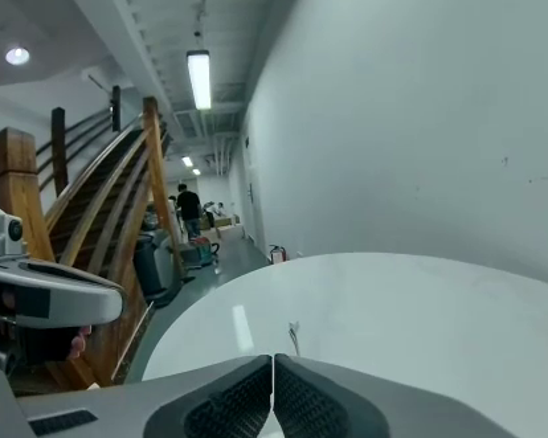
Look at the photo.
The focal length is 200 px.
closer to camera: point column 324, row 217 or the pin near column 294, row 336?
The pin near column 294, row 336
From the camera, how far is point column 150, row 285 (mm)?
Approximately 1691 mm
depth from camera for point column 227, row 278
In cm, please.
Approximately 239.9 cm
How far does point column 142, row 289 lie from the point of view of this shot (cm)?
Approximately 163.6 cm
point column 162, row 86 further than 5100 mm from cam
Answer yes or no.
No
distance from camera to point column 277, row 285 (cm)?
Approximately 34.8 cm
